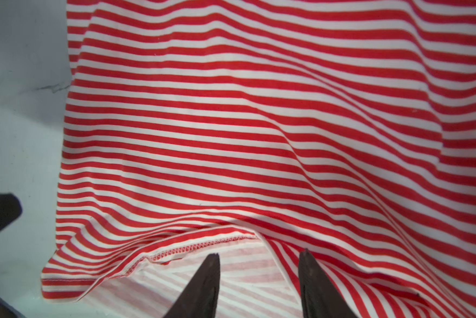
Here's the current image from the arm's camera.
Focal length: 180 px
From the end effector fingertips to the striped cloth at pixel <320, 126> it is 0.09 m.
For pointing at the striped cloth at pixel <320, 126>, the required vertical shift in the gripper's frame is up.
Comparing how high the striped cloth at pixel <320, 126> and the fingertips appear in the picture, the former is higher.
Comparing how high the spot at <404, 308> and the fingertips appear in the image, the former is lower.
